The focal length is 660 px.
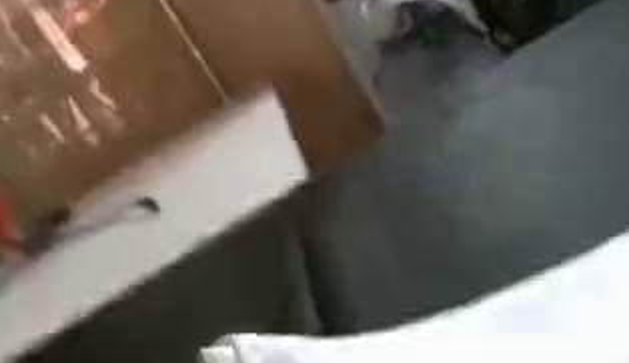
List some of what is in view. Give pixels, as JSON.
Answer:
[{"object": "shirt", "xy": [625, 345]}]

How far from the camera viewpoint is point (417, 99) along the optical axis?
324.2 cm

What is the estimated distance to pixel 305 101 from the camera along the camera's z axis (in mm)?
1222

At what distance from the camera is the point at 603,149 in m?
0.452

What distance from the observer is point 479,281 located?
406mm

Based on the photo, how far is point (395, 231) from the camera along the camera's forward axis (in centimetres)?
50.8

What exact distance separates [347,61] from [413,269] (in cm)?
71.2

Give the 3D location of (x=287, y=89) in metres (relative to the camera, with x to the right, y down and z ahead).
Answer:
(-0.053, -0.165, 1.228)

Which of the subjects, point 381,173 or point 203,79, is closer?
point 381,173

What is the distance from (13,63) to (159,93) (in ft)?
0.999

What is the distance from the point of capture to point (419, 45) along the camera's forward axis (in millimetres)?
3861

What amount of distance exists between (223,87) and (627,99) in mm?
968

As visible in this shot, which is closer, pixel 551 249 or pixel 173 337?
pixel 551 249

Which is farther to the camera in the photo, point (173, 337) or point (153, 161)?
point (153, 161)

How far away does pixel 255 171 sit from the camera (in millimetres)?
824

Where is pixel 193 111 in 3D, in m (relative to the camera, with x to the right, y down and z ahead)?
(-0.252, -0.144, 1.363)

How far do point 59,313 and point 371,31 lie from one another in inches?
157.94

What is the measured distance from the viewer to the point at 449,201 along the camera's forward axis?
50.4 centimetres
